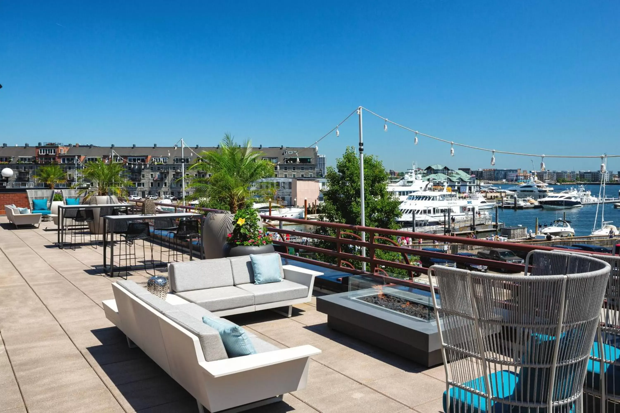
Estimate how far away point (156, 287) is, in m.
5.137
